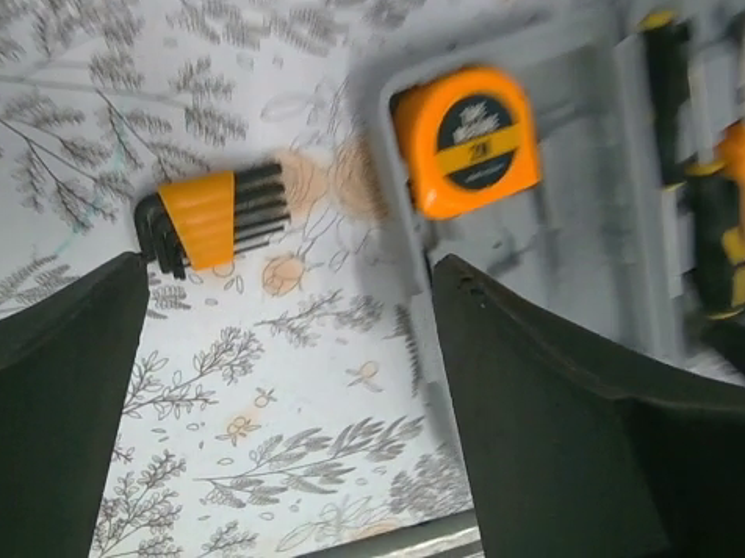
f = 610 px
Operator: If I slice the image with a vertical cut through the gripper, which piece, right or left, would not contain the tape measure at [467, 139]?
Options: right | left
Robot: left
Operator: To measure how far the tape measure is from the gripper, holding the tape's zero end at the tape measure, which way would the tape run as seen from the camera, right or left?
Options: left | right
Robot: left
